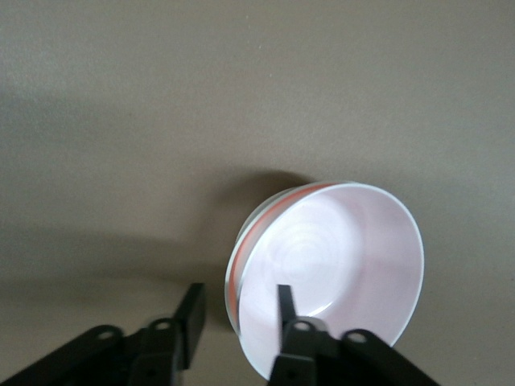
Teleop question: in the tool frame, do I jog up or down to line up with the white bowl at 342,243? up
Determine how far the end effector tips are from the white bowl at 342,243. 3.4 inches
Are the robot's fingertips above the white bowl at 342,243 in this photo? no
